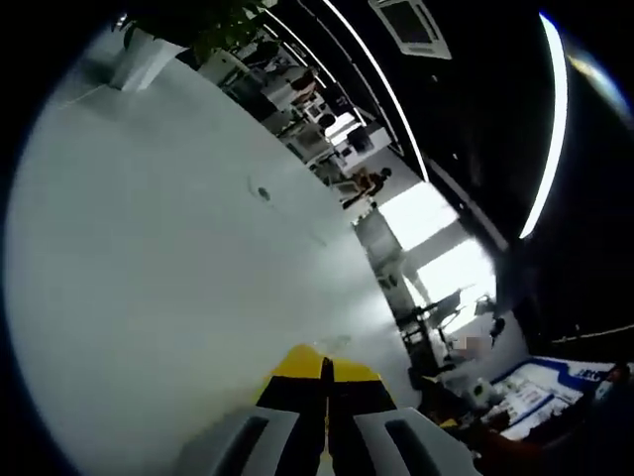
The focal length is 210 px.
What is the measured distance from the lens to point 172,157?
0.777ft

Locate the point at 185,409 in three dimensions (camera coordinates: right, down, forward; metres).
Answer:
(-0.120, 0.127, 0.112)

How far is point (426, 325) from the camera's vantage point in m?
0.854

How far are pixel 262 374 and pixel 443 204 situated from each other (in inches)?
226.38

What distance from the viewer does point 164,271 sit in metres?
0.168

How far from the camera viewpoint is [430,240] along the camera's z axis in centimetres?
469.5

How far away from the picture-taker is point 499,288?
761mm

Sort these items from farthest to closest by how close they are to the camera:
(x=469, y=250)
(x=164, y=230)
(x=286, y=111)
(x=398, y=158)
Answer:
1. (x=398, y=158)
2. (x=469, y=250)
3. (x=286, y=111)
4. (x=164, y=230)

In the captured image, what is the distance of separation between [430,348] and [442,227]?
4.668 m

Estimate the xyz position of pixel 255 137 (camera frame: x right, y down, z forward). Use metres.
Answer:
(-0.250, -0.418, 0.603)

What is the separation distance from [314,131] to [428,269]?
150.76 inches

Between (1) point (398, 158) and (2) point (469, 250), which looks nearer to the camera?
(2) point (469, 250)

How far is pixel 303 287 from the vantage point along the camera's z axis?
1.289 ft

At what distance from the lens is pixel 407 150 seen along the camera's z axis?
5308 millimetres

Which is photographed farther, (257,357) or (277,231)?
(277,231)

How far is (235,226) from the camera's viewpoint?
0.309 metres

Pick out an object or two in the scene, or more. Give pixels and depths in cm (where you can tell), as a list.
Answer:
- table (178,278): 18.1 cm
- plant (198,25)

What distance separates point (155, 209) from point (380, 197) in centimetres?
613.4
